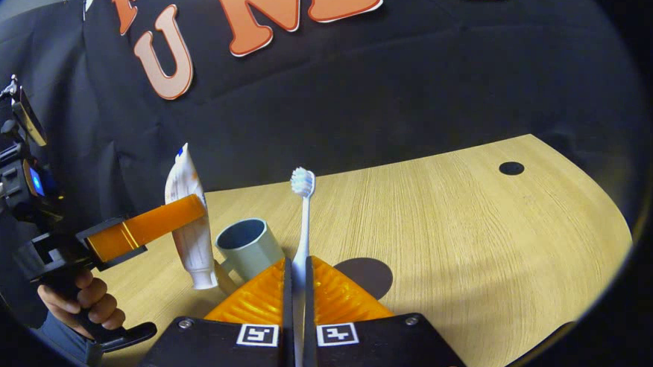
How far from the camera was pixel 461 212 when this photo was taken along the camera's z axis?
34.5 cm

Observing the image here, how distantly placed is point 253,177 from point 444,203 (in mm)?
523

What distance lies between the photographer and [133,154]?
690 millimetres

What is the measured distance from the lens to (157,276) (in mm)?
374

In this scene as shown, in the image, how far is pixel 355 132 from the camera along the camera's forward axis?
0.530m

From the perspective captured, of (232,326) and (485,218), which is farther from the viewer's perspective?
(485,218)

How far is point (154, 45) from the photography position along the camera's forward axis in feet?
1.501

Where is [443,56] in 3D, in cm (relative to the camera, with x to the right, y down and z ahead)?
(24.4, -27.1, 37.1)

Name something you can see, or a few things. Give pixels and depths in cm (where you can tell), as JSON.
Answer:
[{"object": "toothbrush", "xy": [303, 249]}, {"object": "table", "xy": [449, 240], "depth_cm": 30.4}]

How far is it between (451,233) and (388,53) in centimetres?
38.2

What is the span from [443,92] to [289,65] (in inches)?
13.22

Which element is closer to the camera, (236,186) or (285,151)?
(285,151)

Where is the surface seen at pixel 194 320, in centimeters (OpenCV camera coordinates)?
(-4.6, 6.1, 6.6)

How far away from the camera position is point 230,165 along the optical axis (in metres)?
0.672

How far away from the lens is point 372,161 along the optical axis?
57.3cm

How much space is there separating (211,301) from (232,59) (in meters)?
0.575

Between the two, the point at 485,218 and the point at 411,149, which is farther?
the point at 411,149

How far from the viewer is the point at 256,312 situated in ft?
0.288
